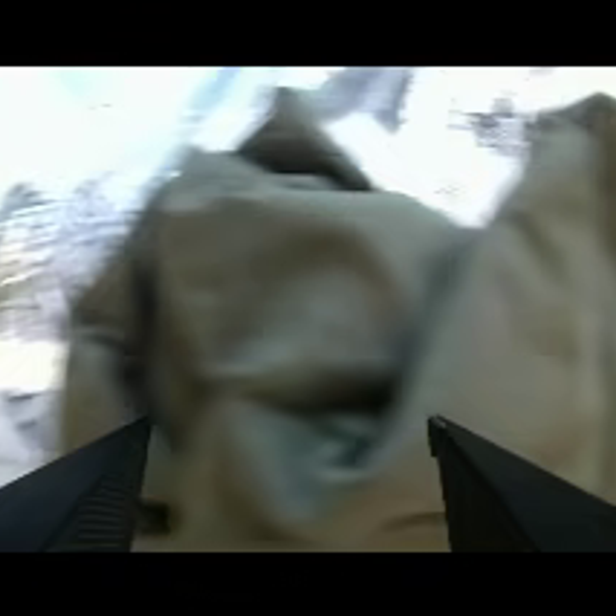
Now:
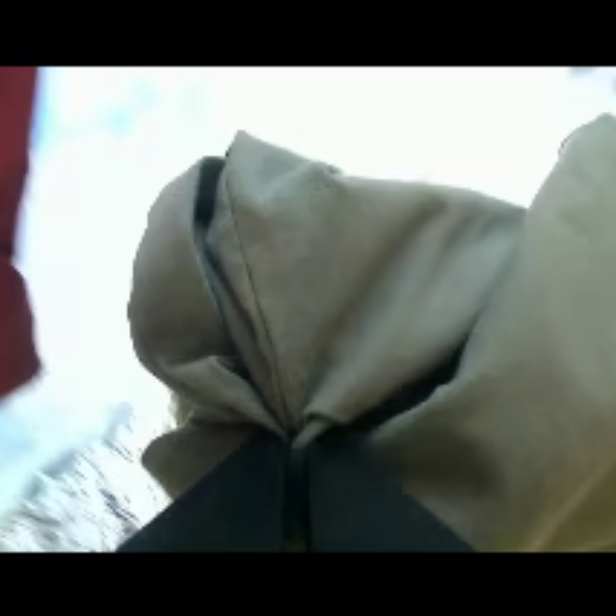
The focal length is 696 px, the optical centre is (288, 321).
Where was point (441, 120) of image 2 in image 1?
out of view
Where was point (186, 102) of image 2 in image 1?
out of view
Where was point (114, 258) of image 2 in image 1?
out of view
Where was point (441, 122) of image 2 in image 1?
out of view
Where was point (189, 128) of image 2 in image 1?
out of view
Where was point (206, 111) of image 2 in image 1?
out of view
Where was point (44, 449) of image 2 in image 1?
out of view
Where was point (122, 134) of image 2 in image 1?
out of view
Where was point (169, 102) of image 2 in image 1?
out of view
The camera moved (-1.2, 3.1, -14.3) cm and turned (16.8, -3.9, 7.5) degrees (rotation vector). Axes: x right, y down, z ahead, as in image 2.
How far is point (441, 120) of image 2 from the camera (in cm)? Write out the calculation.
Same point in image 1: out of view, so can't triangulate
Estimated depth: about 39.1 cm
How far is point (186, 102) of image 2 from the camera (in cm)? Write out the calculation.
Same point in image 1: out of view, so can't triangulate
Estimated depth: about 38.3 cm
